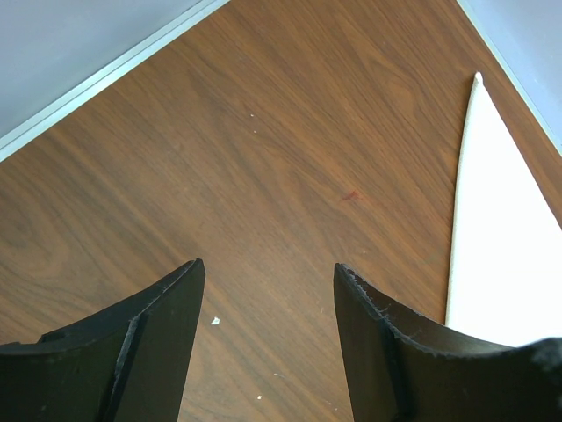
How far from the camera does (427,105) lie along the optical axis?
412mm

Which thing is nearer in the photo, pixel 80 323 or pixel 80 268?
pixel 80 323

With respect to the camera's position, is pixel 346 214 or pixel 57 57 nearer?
pixel 57 57

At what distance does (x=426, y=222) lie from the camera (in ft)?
1.320

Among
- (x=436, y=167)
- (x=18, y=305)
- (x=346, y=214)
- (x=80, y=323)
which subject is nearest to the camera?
(x=80, y=323)

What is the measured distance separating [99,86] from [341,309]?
296 millimetres

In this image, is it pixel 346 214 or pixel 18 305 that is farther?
pixel 346 214

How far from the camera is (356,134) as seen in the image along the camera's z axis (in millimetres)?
379

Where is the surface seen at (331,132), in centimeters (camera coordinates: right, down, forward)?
(4.8, -8.8, 37.0)

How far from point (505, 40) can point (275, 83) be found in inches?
13.58

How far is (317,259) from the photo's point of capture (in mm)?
356

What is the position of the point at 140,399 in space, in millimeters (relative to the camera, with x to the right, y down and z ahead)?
(-36, 46, 83)

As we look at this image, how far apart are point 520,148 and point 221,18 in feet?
1.356

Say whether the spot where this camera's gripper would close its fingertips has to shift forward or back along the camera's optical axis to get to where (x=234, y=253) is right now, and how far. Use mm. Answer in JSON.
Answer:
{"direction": "forward", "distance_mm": 182}

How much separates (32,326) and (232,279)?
0.166 meters

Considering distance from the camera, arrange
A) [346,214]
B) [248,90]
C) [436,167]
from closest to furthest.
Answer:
[248,90] < [346,214] < [436,167]

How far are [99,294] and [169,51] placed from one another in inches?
9.08

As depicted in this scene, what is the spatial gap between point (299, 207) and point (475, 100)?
0.921ft

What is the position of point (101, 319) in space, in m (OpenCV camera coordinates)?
(-0.046, 0.026, 0.084)

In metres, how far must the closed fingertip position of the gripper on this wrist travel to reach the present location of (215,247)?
0.186

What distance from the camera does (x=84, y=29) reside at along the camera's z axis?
0.928 ft

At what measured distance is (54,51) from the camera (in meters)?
0.278

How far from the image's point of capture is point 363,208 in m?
0.377

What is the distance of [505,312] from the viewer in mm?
432

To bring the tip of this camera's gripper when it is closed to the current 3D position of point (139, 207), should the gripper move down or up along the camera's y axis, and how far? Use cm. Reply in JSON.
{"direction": "up", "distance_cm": 3.0}

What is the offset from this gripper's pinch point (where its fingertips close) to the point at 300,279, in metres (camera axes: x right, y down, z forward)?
(0.022, 0.042, 0.201)

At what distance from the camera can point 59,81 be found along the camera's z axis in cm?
29.3
